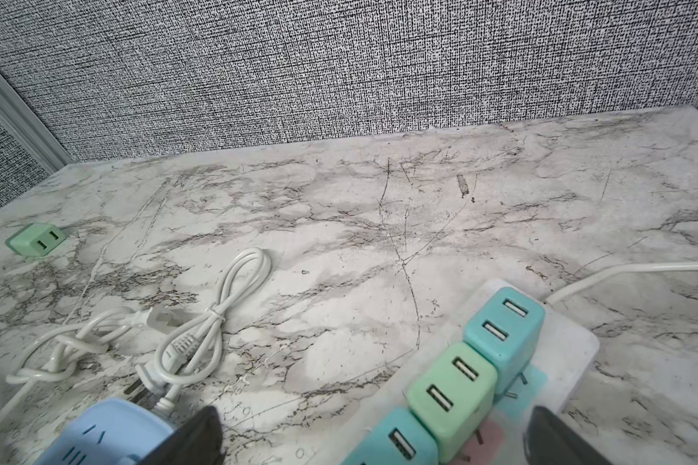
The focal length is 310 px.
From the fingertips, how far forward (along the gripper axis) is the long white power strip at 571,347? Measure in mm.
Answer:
85mm
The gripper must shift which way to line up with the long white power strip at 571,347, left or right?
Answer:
right
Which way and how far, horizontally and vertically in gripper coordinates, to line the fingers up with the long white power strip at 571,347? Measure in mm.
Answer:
119mm right / 48mm down
